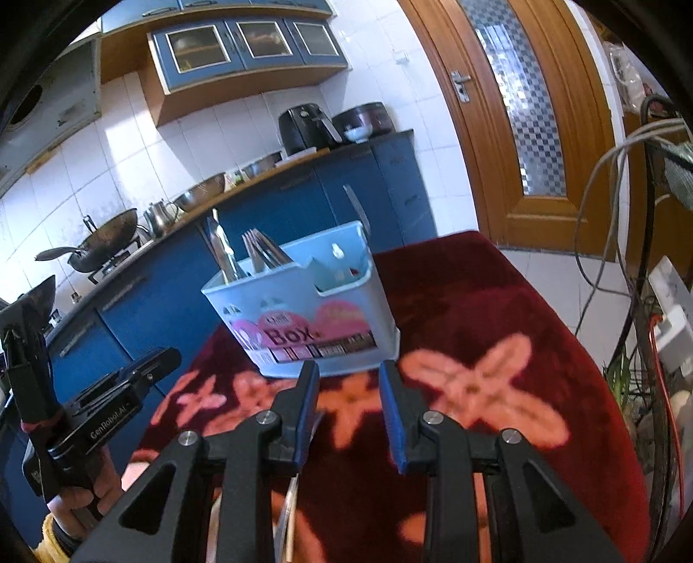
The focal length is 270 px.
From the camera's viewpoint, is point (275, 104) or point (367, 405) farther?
point (275, 104)

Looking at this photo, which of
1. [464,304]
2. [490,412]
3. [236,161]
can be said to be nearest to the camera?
[490,412]

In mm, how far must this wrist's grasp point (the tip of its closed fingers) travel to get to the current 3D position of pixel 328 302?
121

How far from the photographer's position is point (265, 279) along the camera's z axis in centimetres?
23.8

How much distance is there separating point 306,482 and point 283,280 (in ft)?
0.589

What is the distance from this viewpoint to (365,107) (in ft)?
3.728

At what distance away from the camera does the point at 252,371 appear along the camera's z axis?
350mm

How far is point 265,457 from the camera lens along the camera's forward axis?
6.5 cm

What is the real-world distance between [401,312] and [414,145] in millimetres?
1409

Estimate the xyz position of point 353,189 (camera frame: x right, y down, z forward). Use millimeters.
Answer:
(24, -470, 1063)

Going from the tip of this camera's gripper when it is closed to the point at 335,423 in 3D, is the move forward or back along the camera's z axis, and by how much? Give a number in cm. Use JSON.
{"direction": "forward", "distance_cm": 10.1}

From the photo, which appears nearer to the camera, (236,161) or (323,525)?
(323,525)

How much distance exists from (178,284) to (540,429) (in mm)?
794

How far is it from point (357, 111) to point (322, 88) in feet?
1.804

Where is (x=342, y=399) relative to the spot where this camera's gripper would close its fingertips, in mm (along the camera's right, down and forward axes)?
(-6, 63, 125)

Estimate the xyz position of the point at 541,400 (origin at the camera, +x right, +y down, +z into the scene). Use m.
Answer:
(0.158, 0.082, 0.164)

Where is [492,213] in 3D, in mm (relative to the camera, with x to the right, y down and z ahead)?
(833, -501, 1315)

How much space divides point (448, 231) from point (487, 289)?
1.422 meters

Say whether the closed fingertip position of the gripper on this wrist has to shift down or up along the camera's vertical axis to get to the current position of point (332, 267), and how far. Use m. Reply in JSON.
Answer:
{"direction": "up", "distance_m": 0.073}

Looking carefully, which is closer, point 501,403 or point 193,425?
point 501,403

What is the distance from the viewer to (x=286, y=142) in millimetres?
1148

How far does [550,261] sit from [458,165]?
0.744m

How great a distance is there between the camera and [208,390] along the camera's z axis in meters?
0.341

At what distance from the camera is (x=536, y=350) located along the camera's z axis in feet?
0.692

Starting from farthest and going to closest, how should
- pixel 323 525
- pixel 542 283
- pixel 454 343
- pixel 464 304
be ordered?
pixel 542 283 → pixel 464 304 → pixel 454 343 → pixel 323 525

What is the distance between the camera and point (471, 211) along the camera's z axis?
140.9 cm

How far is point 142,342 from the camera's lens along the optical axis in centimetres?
56.1
